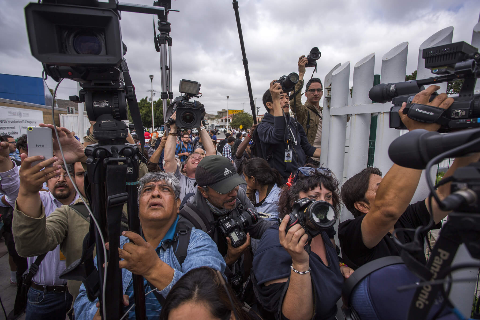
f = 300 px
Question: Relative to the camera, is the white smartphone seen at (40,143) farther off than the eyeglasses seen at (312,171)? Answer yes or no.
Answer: No.

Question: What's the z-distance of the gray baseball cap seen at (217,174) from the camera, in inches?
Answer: 50.5 in.

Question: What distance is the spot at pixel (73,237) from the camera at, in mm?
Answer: 1215 mm.

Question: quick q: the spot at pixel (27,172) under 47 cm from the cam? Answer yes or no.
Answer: No.

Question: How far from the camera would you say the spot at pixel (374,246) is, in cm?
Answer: 99.1 cm.

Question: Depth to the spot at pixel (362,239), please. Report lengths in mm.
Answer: 993 mm.

